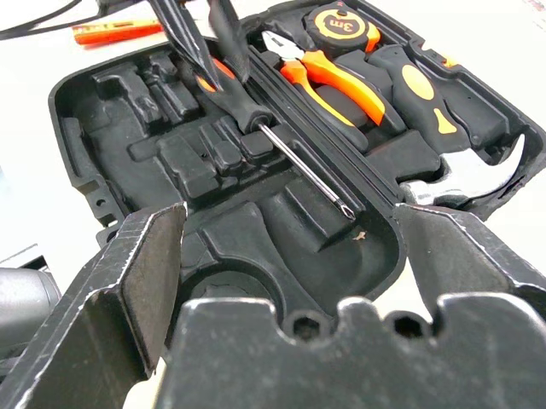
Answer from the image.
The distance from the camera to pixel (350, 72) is 0.267 m.
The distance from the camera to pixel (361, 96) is 0.254 m.
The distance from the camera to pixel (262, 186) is 0.220 m.
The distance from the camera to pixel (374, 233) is 0.200 m.
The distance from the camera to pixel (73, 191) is 0.220 m.
